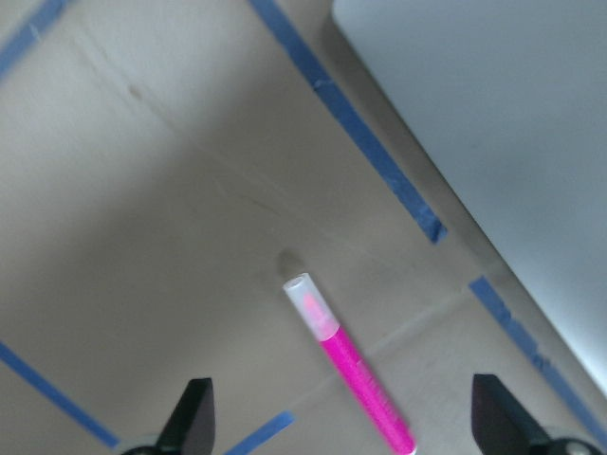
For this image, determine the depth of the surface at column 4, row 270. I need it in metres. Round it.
0.28 metres
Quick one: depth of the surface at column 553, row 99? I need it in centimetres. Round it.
23 centimetres
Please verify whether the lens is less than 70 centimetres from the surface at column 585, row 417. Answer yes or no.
yes
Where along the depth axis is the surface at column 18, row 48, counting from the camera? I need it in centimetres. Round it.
23 centimetres
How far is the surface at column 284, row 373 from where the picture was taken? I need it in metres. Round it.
0.30 metres
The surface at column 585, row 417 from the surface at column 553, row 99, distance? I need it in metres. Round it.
0.22 metres
